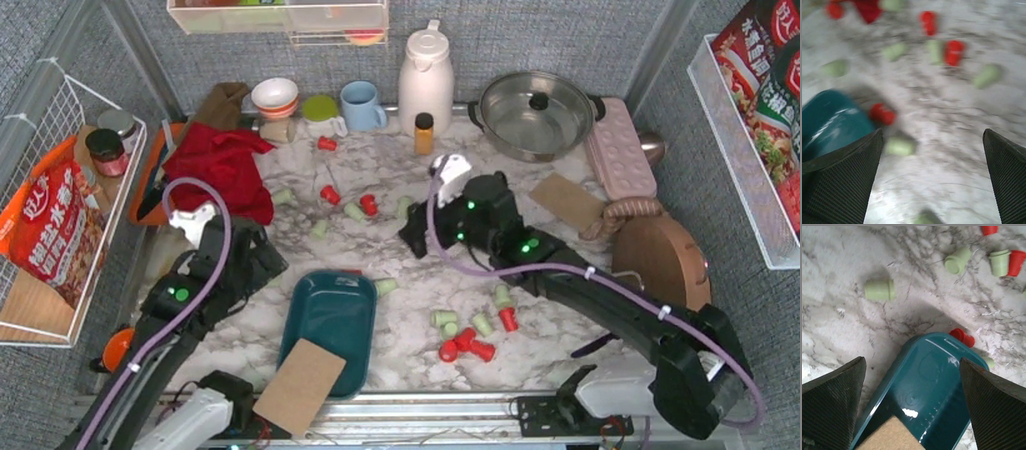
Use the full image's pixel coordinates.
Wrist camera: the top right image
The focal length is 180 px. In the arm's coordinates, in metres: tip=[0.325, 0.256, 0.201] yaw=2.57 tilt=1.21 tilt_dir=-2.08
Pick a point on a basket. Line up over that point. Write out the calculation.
Basket: pixel (822, 125)
Where the gripper would land: (951, 157)
Error right in the image ≈ -0.262 m
Error up in the image ≈ 0.066 m
Image right, in the arm's axes = (cos(yaw), sin(yaw)) = (cos(2.57), sin(2.57)) = (-0.841, 0.541)
Image up, in the arm's axes = (-sin(yaw), cos(yaw)) = (-0.541, -0.841)
Move = error right · image right + error up · image up = -0.262 · (-0.841, 0.541) + 0.066 · (-0.541, -0.841) = (0.185, -0.197) m
Target = tip + move = (0.325, 0.256) + (0.185, -0.197) = (0.510, 0.059) m
Length of the move = √(0.185² + (-0.197)²) = 0.270 m
Lined up to begin with (within 0.02 m)? 0.270 ≥ 0.02, so no
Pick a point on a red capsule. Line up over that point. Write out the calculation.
Red capsule: pixel (882, 114)
Where the gripper would land: (951, 157)
Error right in the image ≈ -0.121 m
Error up in the image ≈ 0.075 m
Image right, in the arm's axes = (cos(yaw), sin(yaw)) = (cos(2.57), sin(2.57)) = (-0.841, 0.541)
Image up, in the arm's axes = (-sin(yaw), cos(yaw)) = (-0.541, -0.841)
Move = error right · image right + error up · image up = -0.121 · (-0.841, 0.541) + 0.075 · (-0.541, -0.841) = (0.061, -0.129) m
Target = tip + move = (0.325, 0.256) + (0.061, -0.129) = (0.386, 0.127) m
Length of the move = √(0.061² + (-0.129)²) = 0.143 m
Lined up to begin with (within 0.02 m)? 0.143 ≥ 0.02, so no
